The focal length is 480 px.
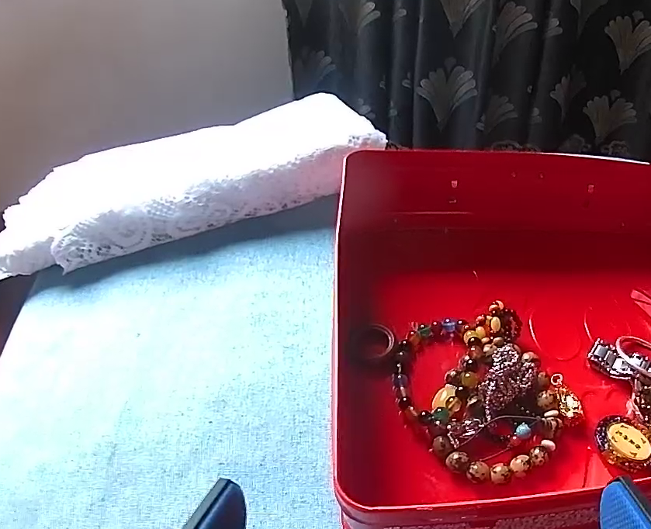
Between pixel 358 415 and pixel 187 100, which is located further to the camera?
pixel 187 100

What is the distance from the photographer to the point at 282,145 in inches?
14.54

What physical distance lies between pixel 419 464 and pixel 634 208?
252 millimetres

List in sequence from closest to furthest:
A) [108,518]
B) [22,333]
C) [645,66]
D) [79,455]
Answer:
[108,518] → [79,455] → [22,333] → [645,66]

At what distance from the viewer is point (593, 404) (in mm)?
226

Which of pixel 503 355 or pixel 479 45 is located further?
pixel 479 45

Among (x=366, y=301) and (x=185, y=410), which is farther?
(x=366, y=301)

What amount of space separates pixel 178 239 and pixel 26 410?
0.173 m

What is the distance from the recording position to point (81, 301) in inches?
13.07

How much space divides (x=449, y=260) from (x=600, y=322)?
0.111 metres

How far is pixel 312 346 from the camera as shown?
0.910 ft

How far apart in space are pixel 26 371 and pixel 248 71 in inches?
30.30

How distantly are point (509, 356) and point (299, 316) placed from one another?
0.427ft

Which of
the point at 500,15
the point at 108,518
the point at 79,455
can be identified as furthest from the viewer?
the point at 500,15

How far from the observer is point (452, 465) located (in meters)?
0.205

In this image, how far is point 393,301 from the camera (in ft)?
0.972

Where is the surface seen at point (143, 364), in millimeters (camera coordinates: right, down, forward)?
(-117, 58, 281)

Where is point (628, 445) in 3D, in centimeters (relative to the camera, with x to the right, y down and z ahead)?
(15.5, 9.1, 19.6)

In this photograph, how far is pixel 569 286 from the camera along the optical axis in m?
0.291

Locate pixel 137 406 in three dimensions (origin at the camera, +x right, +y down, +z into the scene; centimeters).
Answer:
(-11.5, 7.8, 26.0)

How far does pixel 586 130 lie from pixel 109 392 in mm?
1066

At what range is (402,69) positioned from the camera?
80.7 centimetres

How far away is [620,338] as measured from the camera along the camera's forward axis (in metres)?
0.250
